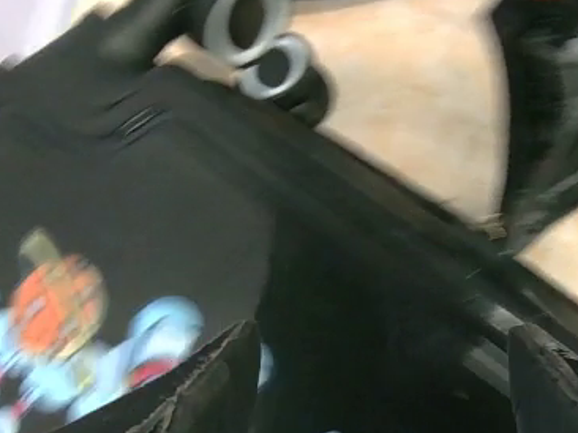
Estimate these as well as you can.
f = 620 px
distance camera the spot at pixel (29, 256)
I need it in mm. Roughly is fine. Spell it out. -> two hundred forty-five millimetres
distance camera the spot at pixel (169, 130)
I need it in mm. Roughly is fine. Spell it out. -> two hundred thirty-six millimetres
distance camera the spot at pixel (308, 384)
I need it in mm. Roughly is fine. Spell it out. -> one hundred ninety-three millimetres
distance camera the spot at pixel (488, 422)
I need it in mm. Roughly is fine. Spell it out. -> one hundred seventy-one millimetres
